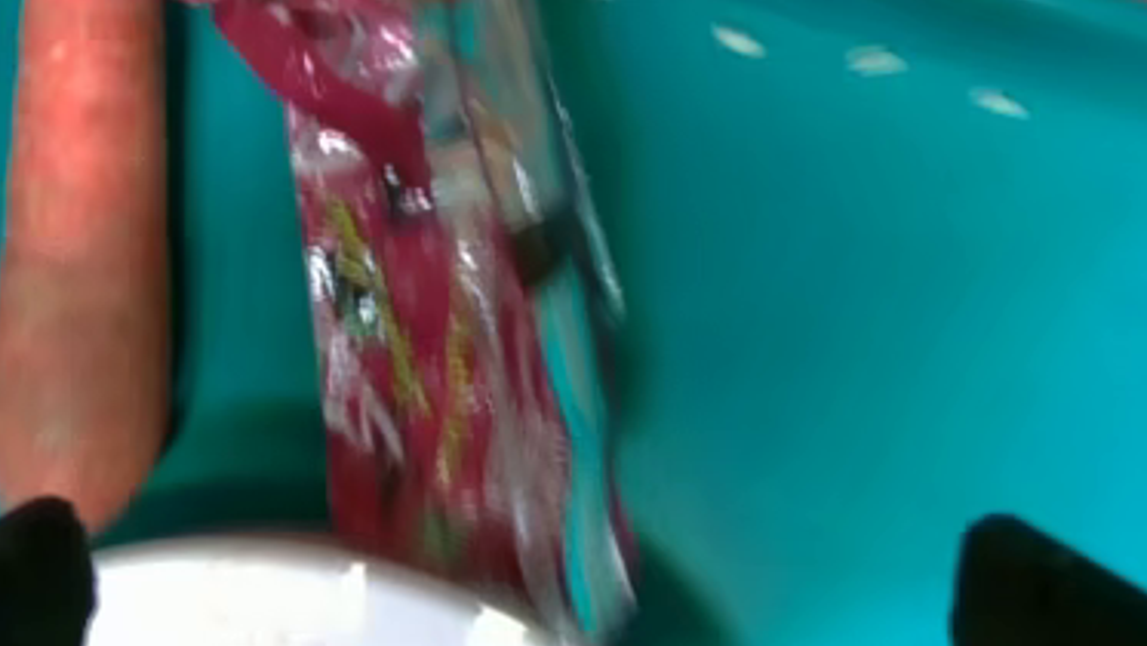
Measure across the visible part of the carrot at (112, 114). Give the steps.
True size: about 2.1 cm
Opposite edges: (17, 108), (164, 118)
Size in the image = sqrt((164 - 17)^2 + (118 - 108)^2) = 147 px
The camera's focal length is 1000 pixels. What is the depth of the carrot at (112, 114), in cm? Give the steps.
Depth = focal length * true size / size in the image = 1000 * 2.1 / 147 = 14.3 cm
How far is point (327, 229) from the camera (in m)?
0.160
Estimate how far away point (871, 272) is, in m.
0.159
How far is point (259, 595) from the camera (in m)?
0.178
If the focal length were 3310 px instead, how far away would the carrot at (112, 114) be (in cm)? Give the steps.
Depth = focal length * true size / size in the image = 3310 * 2.1 / 147 = 47.3 cm
